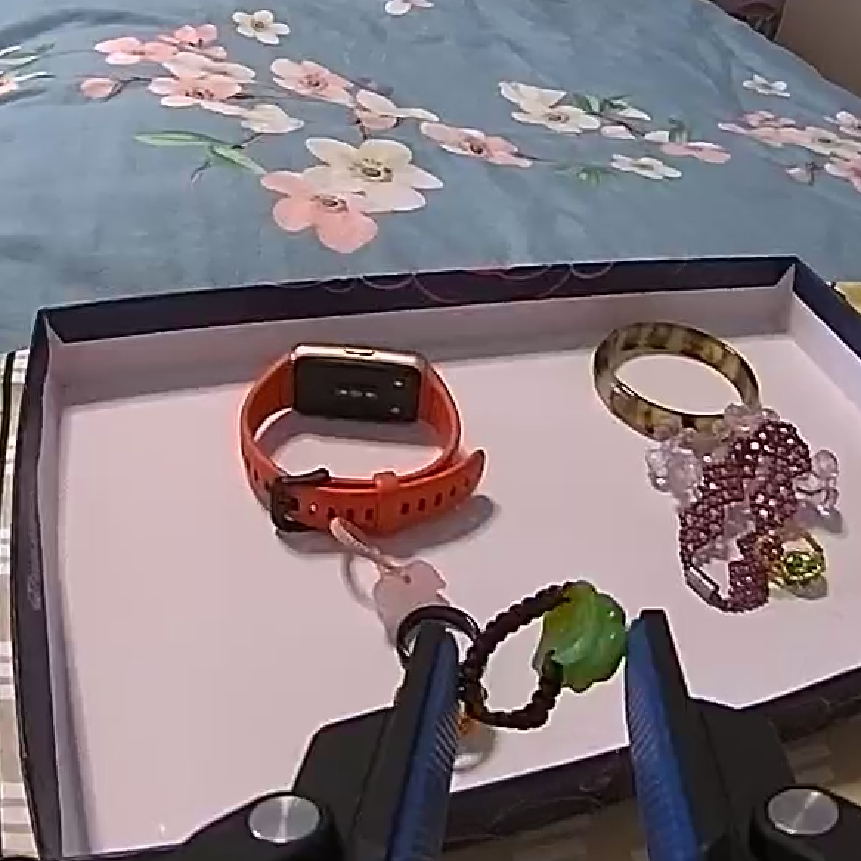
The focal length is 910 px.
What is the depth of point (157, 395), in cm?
28.2
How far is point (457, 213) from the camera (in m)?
0.566
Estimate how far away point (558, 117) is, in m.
0.851
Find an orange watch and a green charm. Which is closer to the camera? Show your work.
Orange watch: at (325, 383), depth ≈ 27.8 cm
Green charm: at (581, 635), depth ≈ 12.5 cm
Compare the depths: 12.5 < 27.8
Answer: green charm
